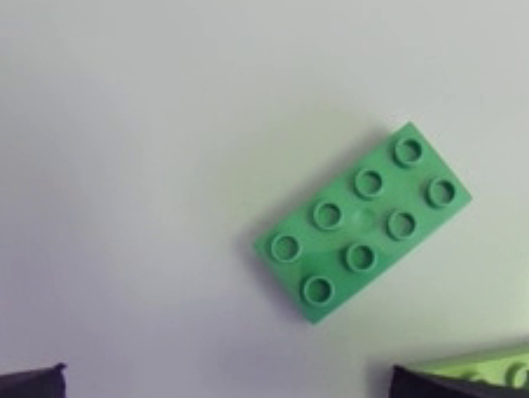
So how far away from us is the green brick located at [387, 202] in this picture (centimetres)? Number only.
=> 15.6
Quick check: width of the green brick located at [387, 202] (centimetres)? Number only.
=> 3.0
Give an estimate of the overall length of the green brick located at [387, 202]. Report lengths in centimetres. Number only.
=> 6.3
